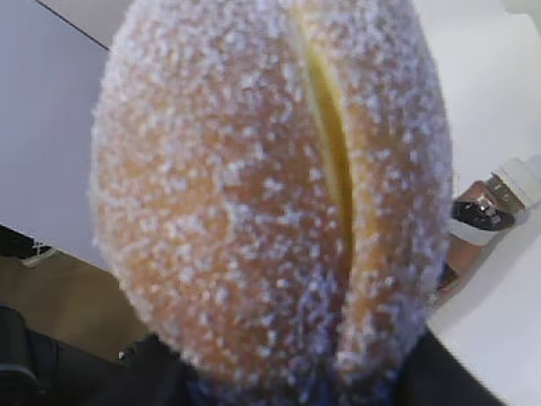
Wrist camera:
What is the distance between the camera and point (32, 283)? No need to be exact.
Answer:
About 110 inches.
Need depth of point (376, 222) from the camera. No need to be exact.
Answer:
About 3 inches.
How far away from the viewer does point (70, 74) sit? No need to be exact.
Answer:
About 45 inches.
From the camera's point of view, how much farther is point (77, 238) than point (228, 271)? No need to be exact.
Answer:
About 48 inches.
